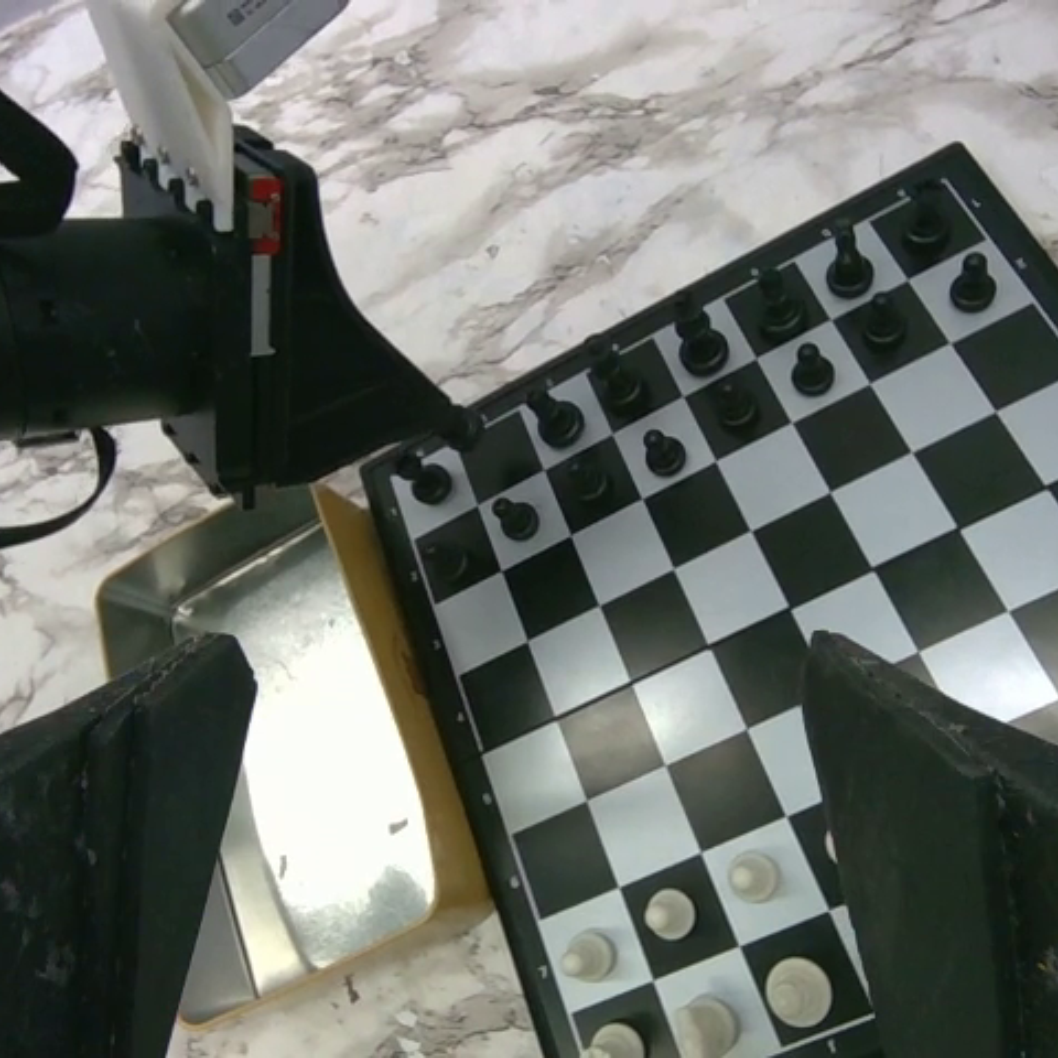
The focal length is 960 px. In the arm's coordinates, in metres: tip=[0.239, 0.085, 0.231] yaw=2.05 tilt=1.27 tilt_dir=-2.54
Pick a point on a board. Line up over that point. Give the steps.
Board: at (966, 508)
Going straight down, the gripper lands at: (751, 792)
Gap right in the picture ~ 0.081 m
Gap up in the picture ~ 0.092 m
Picture right, in the arm's axes = (cos(yaw), sin(yaw)) = (cos(2.05), sin(2.05)) = (-0.461, 0.887)
Picture up, in the arm's axes = (-sin(yaw), cos(yaw)) = (-0.887, -0.461)
Move = gap right * picture right + gap up * picture up = 0.081 * (-0.461, 0.887) + 0.092 * (-0.887, -0.461) = (-0.119, 0.029) m
Target = tip + move = (0.239, 0.085) + (-0.119, 0.029) = (0.120, 0.114) m
Distance to move = sqrt((-0.119)**2 + 0.029**2) = 0.122 m
Lined up before moving (within 0.02 m)? 0.122 >= 0.02, so no
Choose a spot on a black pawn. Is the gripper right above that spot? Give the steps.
Black pawn: at (973, 287)
Going straight down, the gripper lands at: (751, 792)
Gap right in the picture ~ 0.097 m
Gap up in the picture ~ 0.173 m
Picture right, in the arm's axes = (cos(yaw), sin(yaw)) = (cos(2.05), sin(2.05)) = (-0.461, 0.887)
Picture up, in the arm's axes = (-sin(yaw), cos(yaw)) = (-0.887, -0.461)
Move = gap right * picture right + gap up * picture up = 0.097 * (-0.461, 0.887) + 0.173 * (-0.887, -0.461) = (-0.198, 0.006) m
Target = tip + move = (0.239, 0.085) + (-0.198, 0.006) = (0.041, 0.091) m
Distance to move = sqrt((-0.198)**2 + 0.006**2) = 0.198 m
Lined up (within 0.02 m)? 0.198 >= 0.02, so no
